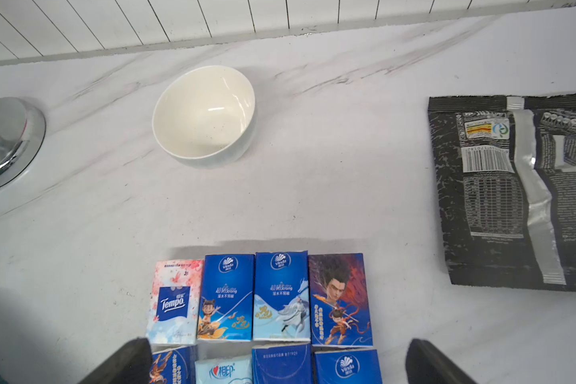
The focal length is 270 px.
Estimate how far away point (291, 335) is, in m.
0.234
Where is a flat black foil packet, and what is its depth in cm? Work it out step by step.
Location: (544, 193)
Edge pixels: (547, 96), (552, 289)
Span in the image = √((552 − 547)² + (289 − 96)²) = 193 px
Actual span ≈ 20.0 cm
Depth = focal length × actual span / span in the image = 270 × 20.0 / 193 = 28.0 cm
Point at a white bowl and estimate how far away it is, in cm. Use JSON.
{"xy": [204, 115], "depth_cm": 36.1}
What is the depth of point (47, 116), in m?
0.423
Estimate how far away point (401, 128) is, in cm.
32.7
